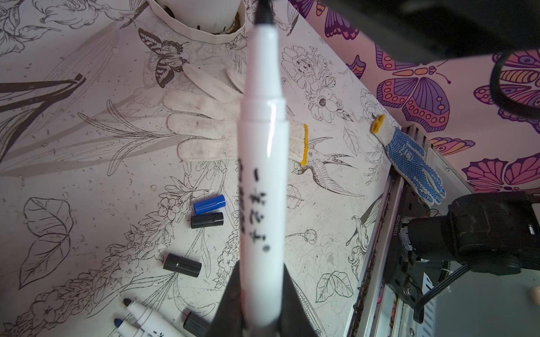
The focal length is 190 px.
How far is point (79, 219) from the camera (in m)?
0.171
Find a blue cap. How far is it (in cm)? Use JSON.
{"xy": [208, 203], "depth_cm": 21.1}
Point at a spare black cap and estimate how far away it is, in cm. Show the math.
Location: (207, 220)
Edge pixels: (190, 222), (223, 218)
Span in the image = sqrt((223 - 190)^2 + (222 - 218)^2) = 33 px
True span ≈ 3.4 cm
Depth = focal length * true span / span in the image = 190 * 3.4 / 33 = 19.6 cm
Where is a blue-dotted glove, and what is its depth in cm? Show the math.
Location: (414, 163)
Edge pixels: (377, 117), (442, 201)
Span in the image = sqrt((442 - 377)^2 + (201 - 117)^2) = 106 px
True span ≈ 22.3 cm
Depth = focal length * true span / span in the image = 190 * 22.3 / 106 = 40.0 cm
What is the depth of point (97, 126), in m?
0.201
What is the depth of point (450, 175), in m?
0.480
